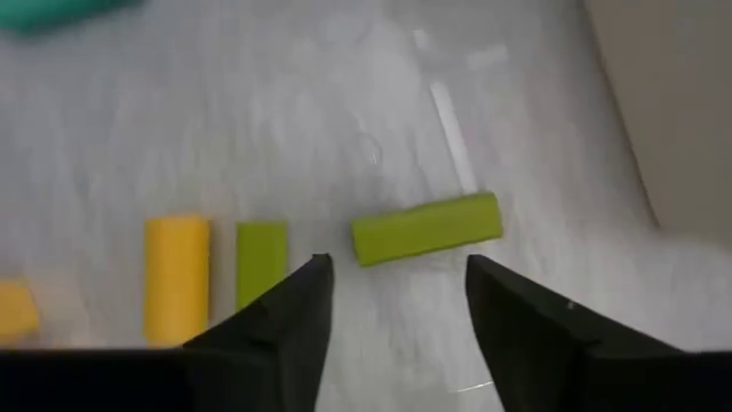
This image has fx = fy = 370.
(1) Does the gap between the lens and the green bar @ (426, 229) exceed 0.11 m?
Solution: Yes
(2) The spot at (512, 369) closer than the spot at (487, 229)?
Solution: Yes
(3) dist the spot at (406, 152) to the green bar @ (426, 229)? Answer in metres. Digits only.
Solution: 0.045
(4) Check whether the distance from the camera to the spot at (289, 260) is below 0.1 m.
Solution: No
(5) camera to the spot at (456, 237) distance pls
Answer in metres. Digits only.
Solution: 0.193
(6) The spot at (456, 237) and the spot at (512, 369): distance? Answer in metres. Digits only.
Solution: 0.118
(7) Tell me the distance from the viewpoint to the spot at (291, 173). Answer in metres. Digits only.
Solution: 0.207
